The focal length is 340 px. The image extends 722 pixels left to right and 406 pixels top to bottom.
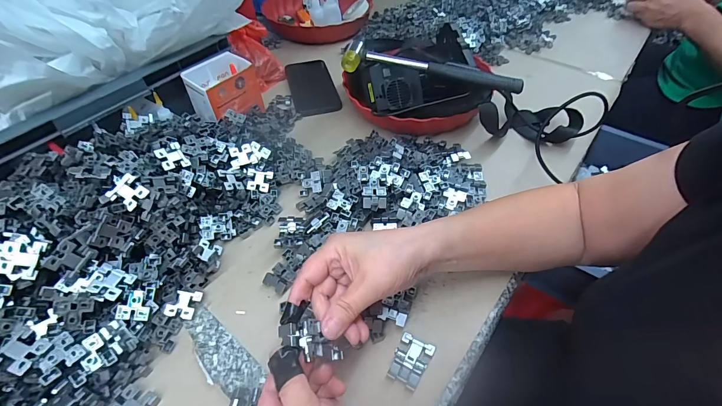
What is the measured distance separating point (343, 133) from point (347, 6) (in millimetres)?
454

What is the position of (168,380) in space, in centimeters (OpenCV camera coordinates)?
(-17.6, 16.2, 31.1)

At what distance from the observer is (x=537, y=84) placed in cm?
66.5

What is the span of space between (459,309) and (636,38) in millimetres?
832

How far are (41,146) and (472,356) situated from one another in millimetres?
519

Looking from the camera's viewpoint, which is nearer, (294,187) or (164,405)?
(164,405)

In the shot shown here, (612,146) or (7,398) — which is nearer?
(7,398)

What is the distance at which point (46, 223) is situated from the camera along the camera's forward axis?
1.002ft

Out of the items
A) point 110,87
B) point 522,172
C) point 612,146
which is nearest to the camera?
point 110,87

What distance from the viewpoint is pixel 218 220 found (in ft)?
1.348

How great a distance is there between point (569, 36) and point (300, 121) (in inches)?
25.88

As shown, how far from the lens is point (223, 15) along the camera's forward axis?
19.37 inches

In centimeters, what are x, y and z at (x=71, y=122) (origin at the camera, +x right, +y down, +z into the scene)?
(-33.8, -9.4, 39.6)

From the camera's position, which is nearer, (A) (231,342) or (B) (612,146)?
(A) (231,342)

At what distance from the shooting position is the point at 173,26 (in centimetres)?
42.0

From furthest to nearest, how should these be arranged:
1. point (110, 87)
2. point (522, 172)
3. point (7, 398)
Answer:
point (522, 172), point (110, 87), point (7, 398)

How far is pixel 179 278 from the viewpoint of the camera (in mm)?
352

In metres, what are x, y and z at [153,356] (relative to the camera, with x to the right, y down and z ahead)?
(-0.198, 0.146, 0.323)

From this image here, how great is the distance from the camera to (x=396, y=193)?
0.427m

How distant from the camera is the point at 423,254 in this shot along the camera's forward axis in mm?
281

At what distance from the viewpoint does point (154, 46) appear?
438mm

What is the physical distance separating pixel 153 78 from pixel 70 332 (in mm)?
318

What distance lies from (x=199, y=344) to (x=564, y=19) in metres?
1.007
